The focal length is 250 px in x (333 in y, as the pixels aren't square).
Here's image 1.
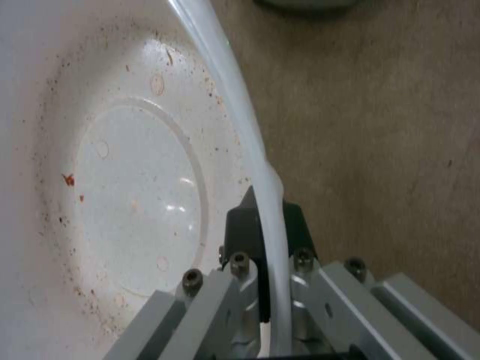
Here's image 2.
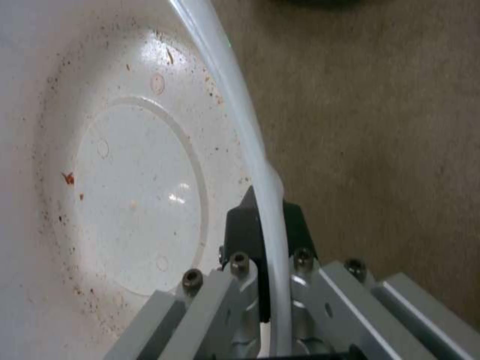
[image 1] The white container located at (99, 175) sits 185 millimetres from the camera.
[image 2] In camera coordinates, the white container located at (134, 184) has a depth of 183 millimetres.
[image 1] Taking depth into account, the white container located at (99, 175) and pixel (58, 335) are 95 millimetres apart.
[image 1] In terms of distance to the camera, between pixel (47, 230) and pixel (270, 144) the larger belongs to pixel (270, 144).
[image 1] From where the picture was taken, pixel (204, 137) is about 163 millimetres away.
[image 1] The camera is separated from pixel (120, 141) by 178 millimetres.
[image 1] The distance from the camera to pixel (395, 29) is 626 millimetres.
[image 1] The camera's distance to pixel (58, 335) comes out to 181 millimetres.
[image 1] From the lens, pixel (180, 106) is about 164 millimetres away.
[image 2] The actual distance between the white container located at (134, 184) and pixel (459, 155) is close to 769 millimetres.
